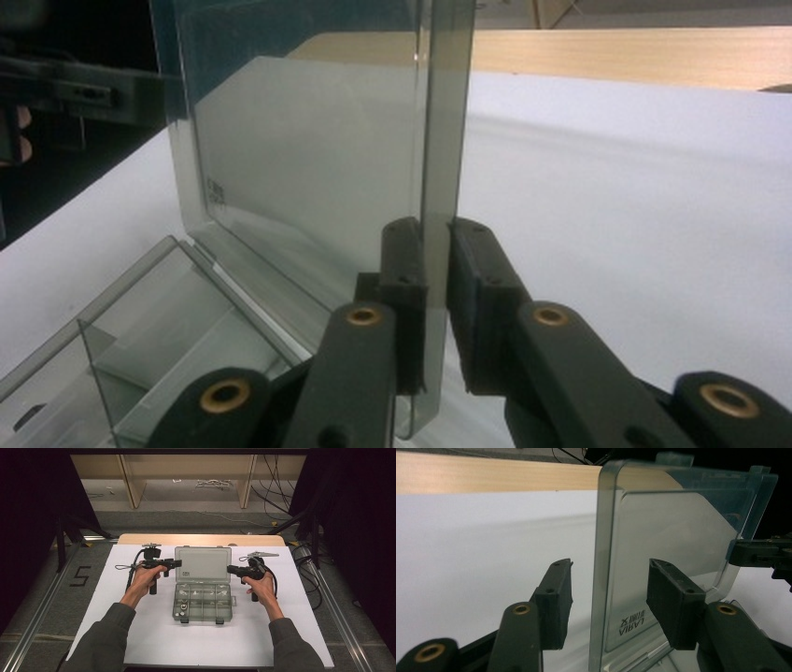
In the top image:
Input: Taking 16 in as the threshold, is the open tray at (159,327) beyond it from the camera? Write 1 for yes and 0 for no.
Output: 0
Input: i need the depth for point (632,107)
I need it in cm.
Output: Close to 22.5 cm.
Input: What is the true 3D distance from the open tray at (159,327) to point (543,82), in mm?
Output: They're about 272 mm apart.
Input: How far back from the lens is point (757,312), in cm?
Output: Its depth is about 13.9 cm.
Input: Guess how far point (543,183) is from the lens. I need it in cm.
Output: Close to 21.4 cm.
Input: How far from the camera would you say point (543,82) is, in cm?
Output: 27.1 cm, roughly.
